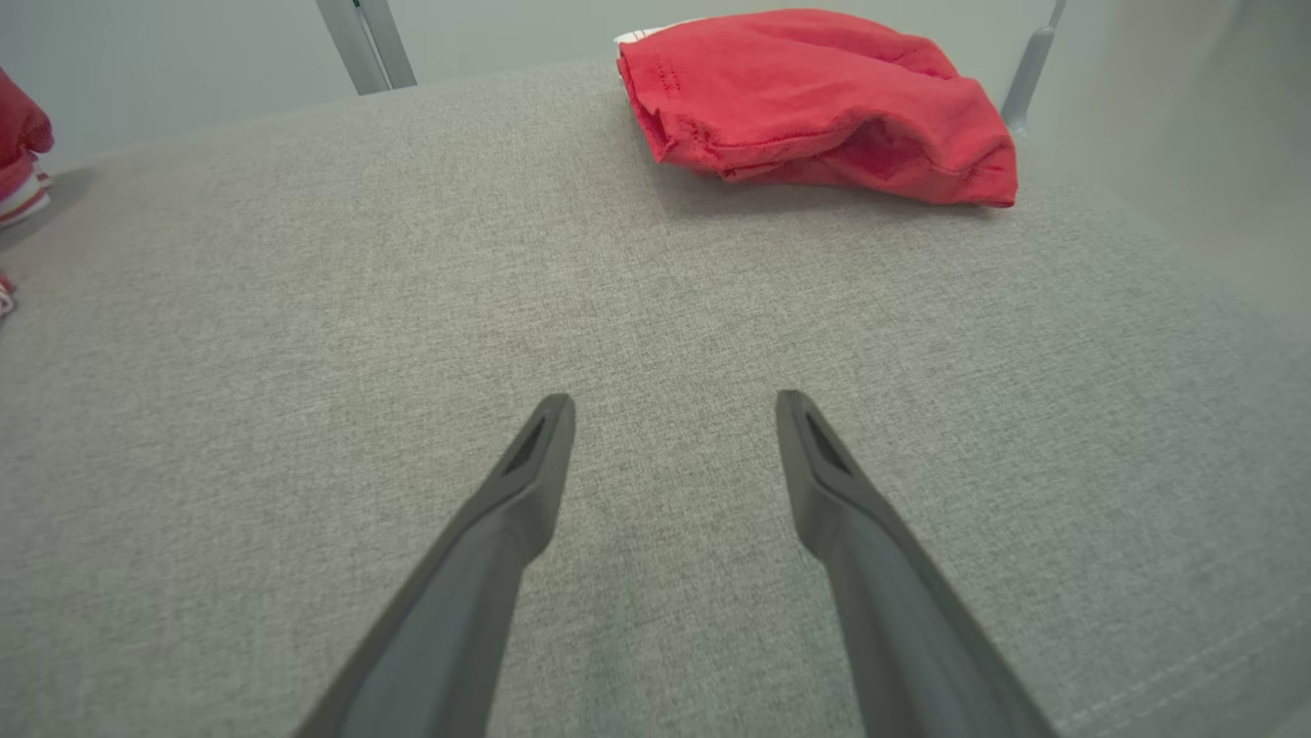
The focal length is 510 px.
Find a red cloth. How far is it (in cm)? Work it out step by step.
Location: (785, 95)
Endpoints: (624, 79), (1001, 119)
Span in the image = √((1001 − 624)² + (119 − 79)²) = 379 px
Real span ≈ 16.0 cm
Depth = focal length × real span / span in the image = 510 × 16.0 / 379 = 21.5 cm
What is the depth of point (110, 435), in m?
0.157
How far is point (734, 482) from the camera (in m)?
0.145
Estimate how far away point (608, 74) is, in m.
0.333
